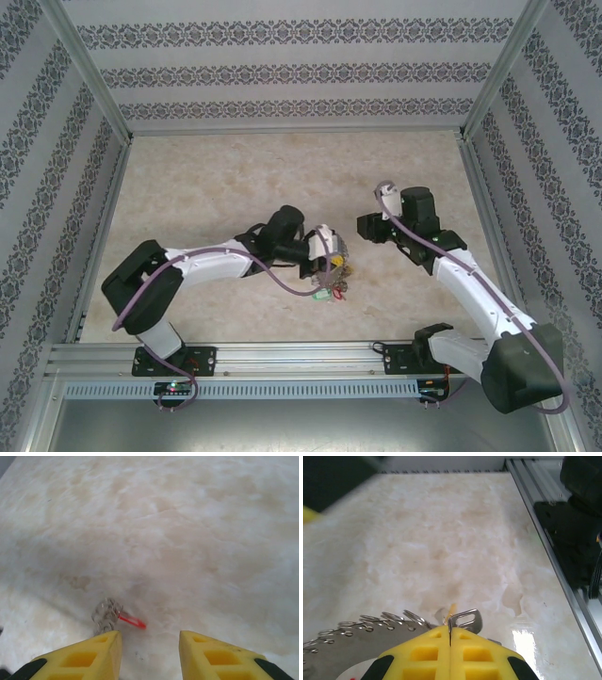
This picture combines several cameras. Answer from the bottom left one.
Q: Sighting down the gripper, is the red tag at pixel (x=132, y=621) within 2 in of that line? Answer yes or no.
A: No
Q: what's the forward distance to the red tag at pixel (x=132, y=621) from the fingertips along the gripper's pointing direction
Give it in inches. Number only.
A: 5.4
